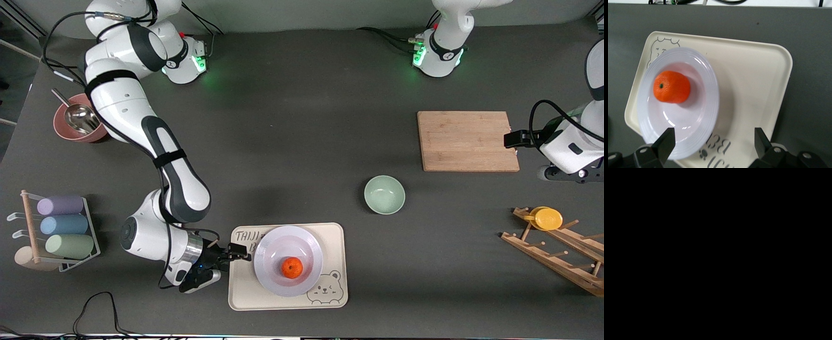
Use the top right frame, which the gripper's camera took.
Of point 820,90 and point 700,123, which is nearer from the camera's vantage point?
point 820,90

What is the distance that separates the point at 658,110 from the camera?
0.34 metres

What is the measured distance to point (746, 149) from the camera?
22.6 cm

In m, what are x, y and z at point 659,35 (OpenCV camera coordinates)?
(-0.173, -0.138, 0.376)

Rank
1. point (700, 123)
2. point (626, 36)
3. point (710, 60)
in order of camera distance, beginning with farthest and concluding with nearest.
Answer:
point (626, 36), point (710, 60), point (700, 123)

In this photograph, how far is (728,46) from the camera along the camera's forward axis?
27.0 cm

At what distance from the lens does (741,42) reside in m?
0.25

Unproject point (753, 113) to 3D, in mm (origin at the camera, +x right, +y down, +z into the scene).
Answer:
(55, 48, 231)

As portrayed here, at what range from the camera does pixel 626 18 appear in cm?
48.1

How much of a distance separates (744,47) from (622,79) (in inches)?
16.03

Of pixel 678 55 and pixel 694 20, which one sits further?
pixel 694 20

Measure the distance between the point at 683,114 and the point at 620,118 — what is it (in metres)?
0.25

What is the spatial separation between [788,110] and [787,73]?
57mm

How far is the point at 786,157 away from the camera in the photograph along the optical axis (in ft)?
0.32

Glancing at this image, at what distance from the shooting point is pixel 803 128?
0.20 meters

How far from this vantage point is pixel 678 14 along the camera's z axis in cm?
35.6

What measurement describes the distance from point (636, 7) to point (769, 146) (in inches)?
22.63

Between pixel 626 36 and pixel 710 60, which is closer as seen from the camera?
pixel 710 60

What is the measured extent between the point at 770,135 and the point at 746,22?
0.21 metres

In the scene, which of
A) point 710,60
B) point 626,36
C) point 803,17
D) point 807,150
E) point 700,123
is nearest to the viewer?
point 807,150

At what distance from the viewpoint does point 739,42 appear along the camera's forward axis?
254 mm

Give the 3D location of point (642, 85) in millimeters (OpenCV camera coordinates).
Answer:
(-205, 3, 349)

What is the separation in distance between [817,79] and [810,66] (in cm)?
2.2
